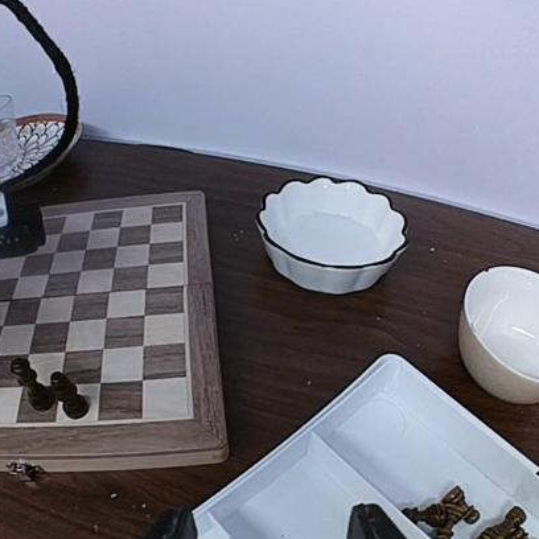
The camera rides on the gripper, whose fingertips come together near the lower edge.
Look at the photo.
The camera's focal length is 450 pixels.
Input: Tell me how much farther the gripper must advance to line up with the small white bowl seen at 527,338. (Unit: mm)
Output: 231 millimetres
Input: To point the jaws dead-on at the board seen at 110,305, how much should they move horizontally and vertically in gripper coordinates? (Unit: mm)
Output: left 127 millimetres, then down 64 millimetres
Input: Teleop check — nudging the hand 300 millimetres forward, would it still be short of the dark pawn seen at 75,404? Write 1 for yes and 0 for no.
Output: 0
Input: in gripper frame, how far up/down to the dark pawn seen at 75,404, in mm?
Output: down 90 millimetres
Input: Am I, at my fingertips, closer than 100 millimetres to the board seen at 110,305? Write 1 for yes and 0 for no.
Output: 0
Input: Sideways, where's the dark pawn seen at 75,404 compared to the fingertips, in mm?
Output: left 126 millimetres
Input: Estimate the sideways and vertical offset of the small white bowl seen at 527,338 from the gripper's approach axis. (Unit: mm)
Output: right 223 millimetres, then down 89 millimetres
